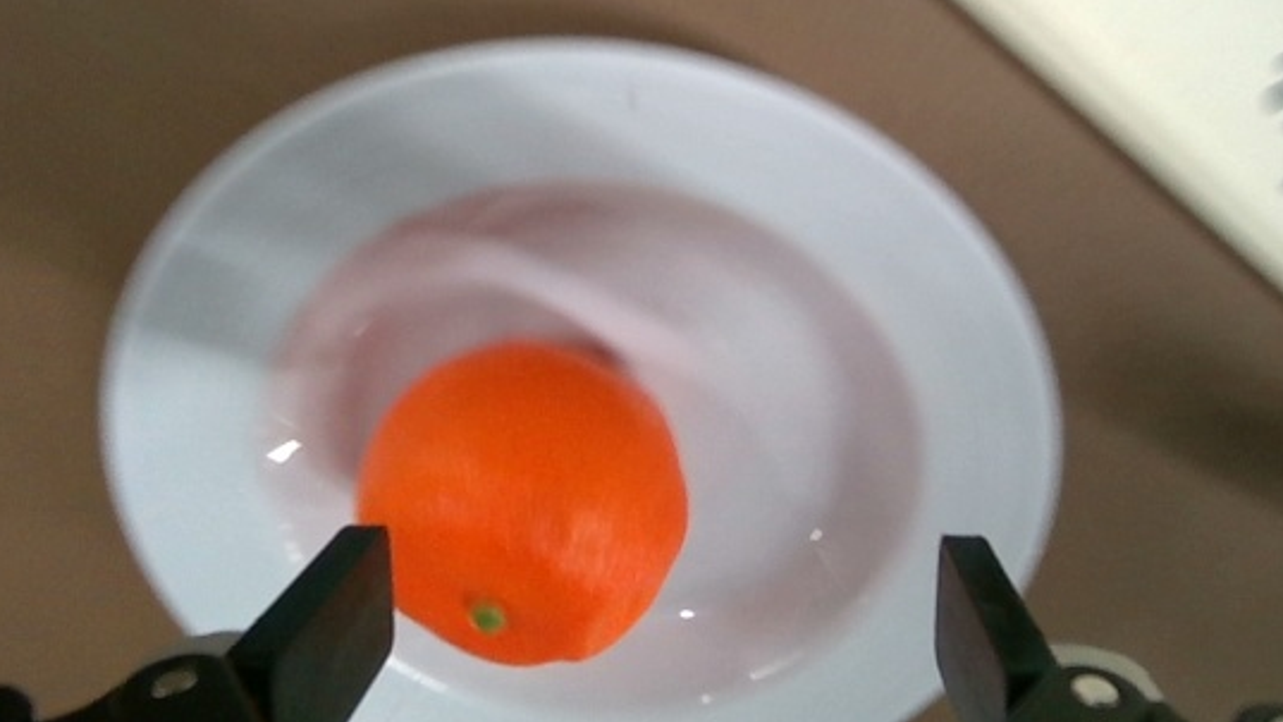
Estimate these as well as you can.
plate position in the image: (956, 345)
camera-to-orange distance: 18.3 centimetres
